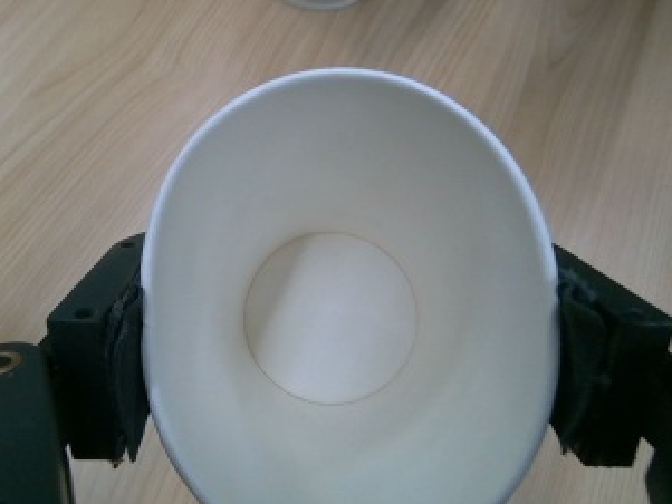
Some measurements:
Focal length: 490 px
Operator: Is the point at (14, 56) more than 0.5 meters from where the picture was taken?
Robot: no
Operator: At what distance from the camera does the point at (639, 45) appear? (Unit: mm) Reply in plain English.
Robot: From the viewpoint of this photo, the point at (639, 45) is 314 millimeters away.
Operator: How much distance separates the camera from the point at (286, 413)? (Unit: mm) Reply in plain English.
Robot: The camera is separated from the point at (286, 413) by 113 millimeters.
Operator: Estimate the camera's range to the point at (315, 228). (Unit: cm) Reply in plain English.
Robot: The camera is separated from the point at (315, 228) by 13.2 centimeters.
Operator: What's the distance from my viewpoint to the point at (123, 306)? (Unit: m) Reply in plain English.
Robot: The point at (123, 306) sits 0.072 meters from the camera.
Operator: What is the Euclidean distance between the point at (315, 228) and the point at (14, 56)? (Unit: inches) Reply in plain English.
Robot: distance from the point at (315, 228) to the point at (14, 56) is roughly 7.8 inches
